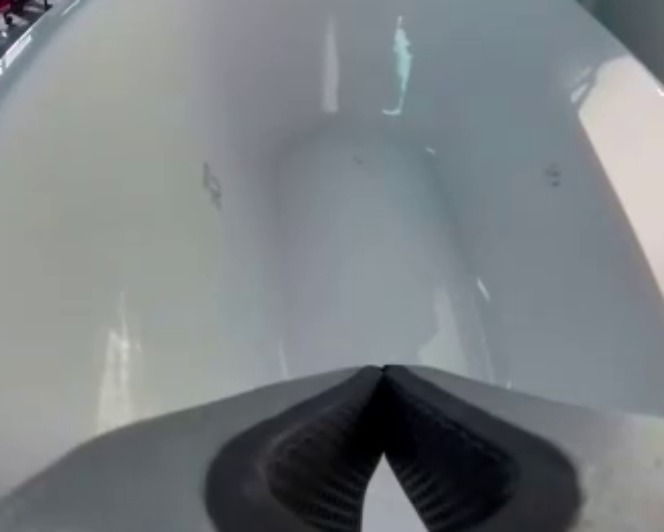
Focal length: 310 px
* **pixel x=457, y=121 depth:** 22.9 in
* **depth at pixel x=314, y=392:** 3.6 in
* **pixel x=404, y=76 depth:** 22.7 in
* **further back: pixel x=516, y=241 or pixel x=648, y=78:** pixel x=516, y=241
